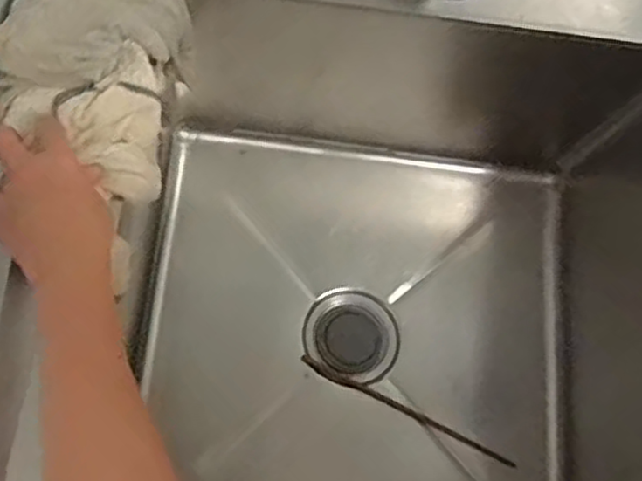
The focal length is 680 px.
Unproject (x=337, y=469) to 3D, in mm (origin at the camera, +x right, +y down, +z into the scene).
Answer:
(18, 270, 802)

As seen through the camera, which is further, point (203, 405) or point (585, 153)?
point (585, 153)

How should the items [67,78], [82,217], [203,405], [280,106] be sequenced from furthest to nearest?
[280,106], [203,405], [67,78], [82,217]

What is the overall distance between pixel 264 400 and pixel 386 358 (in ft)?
0.512

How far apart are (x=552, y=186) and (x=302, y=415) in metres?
0.429

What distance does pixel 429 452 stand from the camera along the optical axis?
81.5 cm

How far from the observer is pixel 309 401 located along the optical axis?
82.1 centimetres

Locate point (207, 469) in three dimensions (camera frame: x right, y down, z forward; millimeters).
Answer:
(-131, 263, 763)

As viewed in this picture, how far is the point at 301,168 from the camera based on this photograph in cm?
89.0

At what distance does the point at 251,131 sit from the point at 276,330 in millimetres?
262

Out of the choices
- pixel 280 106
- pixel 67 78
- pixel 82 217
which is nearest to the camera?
pixel 82 217

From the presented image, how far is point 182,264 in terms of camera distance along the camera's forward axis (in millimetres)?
818

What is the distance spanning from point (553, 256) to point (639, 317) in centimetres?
13.4

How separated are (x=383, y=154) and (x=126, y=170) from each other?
0.445 meters

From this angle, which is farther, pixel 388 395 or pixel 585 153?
pixel 585 153

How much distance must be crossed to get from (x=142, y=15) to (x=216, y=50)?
15.0cm

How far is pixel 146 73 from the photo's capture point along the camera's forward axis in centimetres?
56.8

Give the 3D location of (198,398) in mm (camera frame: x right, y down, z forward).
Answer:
(-146, 188, 789)

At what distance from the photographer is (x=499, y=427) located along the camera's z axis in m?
0.835

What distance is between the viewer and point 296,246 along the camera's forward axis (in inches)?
34.88

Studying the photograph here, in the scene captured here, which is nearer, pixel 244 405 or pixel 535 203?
pixel 244 405

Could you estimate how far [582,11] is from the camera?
0.683m

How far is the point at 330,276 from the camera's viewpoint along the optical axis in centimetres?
89.8
